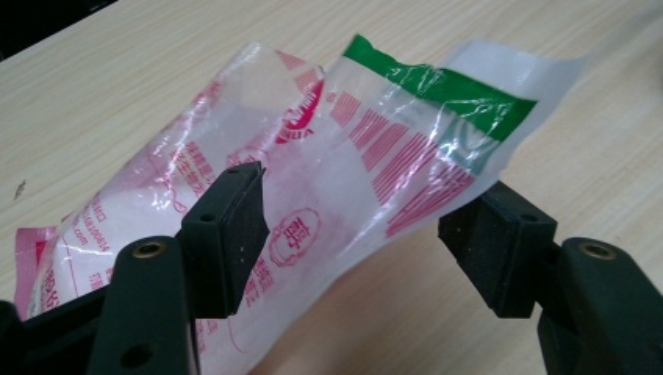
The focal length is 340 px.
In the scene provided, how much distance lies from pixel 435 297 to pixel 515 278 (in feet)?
0.233

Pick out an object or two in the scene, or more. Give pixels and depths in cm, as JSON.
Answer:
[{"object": "sachet", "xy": [329, 178], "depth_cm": 10.9}]

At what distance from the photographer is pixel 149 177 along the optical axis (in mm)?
128

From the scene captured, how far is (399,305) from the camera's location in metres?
0.142

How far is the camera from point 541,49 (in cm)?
20.2

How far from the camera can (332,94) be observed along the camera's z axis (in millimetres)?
122

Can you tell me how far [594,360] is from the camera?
0.168ft

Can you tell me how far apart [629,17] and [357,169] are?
21.8 centimetres

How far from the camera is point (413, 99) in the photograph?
102 mm

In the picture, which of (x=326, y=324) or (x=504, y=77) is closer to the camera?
(x=504, y=77)

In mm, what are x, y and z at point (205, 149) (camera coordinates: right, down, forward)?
(-49, -15, 131)

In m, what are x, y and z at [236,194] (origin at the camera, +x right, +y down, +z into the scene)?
(-0.023, 0.002, 0.082)

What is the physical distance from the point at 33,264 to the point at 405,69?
21.0 centimetres

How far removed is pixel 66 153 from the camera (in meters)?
0.242

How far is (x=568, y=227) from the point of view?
0.474 ft

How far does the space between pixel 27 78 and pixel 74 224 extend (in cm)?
28.9

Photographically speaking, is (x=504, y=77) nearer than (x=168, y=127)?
Yes

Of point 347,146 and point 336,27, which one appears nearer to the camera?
point 347,146
